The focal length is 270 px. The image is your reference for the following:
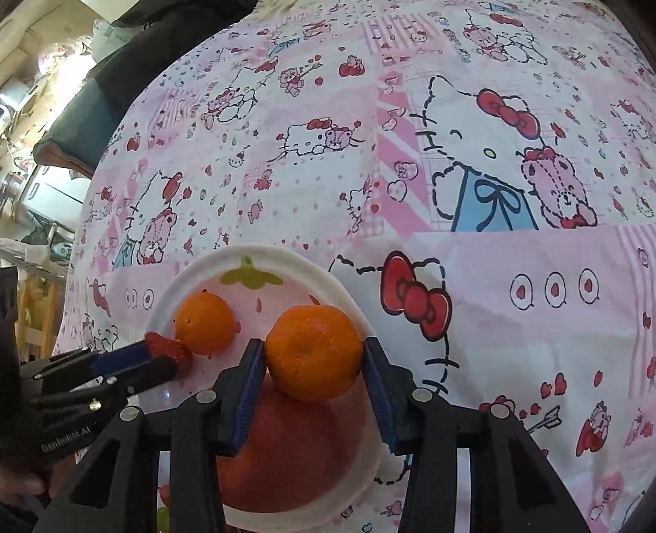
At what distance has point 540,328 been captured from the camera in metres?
0.10

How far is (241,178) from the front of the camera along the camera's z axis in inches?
8.38

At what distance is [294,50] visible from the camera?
27.2 centimetres

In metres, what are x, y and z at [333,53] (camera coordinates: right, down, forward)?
(0.010, -0.243, 0.236)

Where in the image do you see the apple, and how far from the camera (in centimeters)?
(287, 458), 9.0 centimeters

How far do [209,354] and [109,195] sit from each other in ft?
0.99

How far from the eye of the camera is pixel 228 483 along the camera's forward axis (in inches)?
3.17

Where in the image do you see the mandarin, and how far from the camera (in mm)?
(314,351), 99 mm

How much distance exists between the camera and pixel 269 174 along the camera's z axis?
20.1 cm

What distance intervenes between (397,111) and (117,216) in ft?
1.10

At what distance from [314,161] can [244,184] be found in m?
0.06

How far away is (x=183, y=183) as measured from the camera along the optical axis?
245 mm

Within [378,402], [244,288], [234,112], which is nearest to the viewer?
[378,402]

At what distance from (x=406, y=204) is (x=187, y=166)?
24.1cm

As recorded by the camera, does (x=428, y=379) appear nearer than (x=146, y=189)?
Yes

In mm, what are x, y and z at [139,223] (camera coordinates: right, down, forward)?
(-213, -51, 249)

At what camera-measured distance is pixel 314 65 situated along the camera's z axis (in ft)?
0.79

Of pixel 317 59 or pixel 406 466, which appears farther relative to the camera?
pixel 317 59

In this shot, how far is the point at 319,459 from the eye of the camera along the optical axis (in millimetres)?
98
